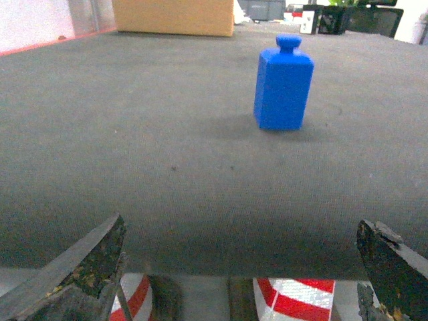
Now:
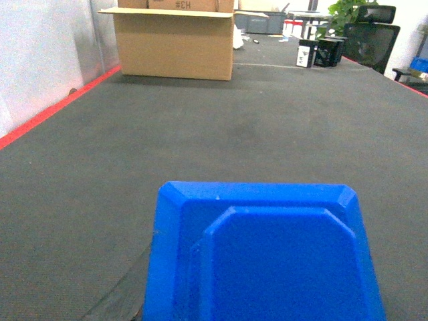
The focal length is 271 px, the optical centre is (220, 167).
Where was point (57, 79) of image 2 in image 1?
[45, 17]
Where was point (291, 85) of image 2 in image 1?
hidden
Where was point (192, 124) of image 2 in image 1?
[191, 55]
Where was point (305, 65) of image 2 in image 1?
[309, 31]
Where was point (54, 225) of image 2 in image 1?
[23, 102]
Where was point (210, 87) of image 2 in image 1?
[210, 39]
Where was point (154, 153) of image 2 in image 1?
[148, 67]
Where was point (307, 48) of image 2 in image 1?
[312, 13]
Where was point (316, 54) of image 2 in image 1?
[321, 19]
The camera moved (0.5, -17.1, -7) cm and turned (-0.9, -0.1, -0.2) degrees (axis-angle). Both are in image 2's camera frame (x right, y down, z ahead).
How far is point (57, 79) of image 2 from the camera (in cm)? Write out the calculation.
Same point in image 1: (45, 17)
Lens distortion: small
With the camera's turn undone = (45, 17) rotated by (0.9, 0.1, 0.2) degrees = (45, 11)
Parallax in y = 11 − 79 = -68 px
Pixels from centre = 11 − 167 = -156 px
Depth = (focal length × move down − pixels from centre × move ahead) / parallax = (271 × (-17.1) − (-156) × (-7)) / (-68) = (-4634.1 − 1092) / (-68) = -5726.1 / (-68) = 84.2 cm
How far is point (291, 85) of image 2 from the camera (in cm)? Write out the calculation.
Same point in image 1: hidden, so can't triangulate
Depth by eye ≈ 110.8 cm
